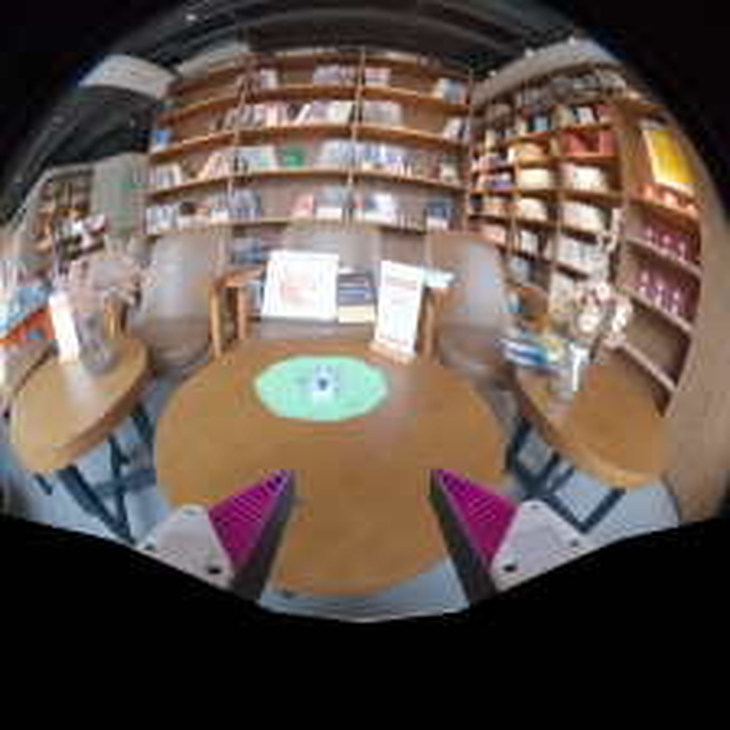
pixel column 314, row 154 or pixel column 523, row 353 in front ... pixel column 523, row 353
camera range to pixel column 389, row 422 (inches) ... 18.5
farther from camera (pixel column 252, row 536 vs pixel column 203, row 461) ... pixel column 203, row 461
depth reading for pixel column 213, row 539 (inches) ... 2.9
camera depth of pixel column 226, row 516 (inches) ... 3.7
